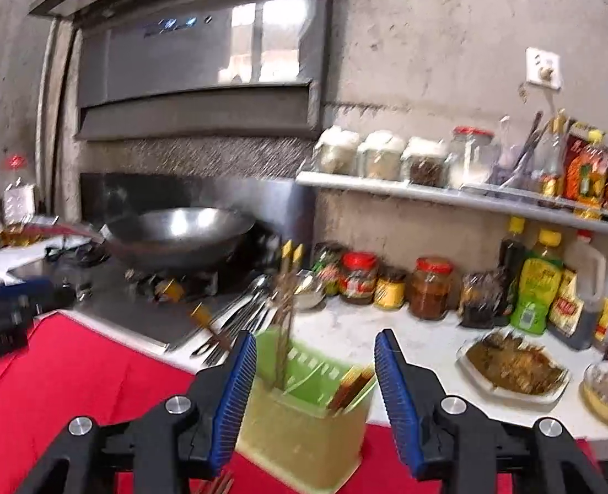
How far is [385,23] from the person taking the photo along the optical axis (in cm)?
65.4

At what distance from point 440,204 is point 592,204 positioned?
0.356 m

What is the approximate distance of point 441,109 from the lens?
2.196 ft

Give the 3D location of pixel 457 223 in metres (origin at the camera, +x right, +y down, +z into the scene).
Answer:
(0.347, -0.056, 0.717)

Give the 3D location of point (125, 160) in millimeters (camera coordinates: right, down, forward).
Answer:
(-586, -287, 980)

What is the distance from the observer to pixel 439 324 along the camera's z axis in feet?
2.275

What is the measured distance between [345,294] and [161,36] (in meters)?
0.864

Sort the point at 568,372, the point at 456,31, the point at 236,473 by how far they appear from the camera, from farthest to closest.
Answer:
the point at 456,31, the point at 568,372, the point at 236,473

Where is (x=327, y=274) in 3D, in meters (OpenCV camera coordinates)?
(0.053, 0.062, 0.775)

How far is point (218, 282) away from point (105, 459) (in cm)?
74.9

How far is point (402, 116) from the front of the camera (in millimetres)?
703

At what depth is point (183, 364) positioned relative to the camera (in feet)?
1.645

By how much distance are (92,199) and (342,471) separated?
1201 millimetres

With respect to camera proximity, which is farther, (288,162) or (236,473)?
(288,162)

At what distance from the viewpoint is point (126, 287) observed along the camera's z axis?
0.729 meters

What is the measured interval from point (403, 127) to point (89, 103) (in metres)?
1.000

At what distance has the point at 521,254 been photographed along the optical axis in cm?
64.3

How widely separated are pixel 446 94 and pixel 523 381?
0.602 metres

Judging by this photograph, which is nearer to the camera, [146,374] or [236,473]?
[236,473]

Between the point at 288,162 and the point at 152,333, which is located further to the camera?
the point at 288,162

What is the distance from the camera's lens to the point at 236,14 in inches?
27.25

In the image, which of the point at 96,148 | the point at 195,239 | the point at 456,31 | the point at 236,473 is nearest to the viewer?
the point at 236,473

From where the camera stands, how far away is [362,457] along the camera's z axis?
34.0cm
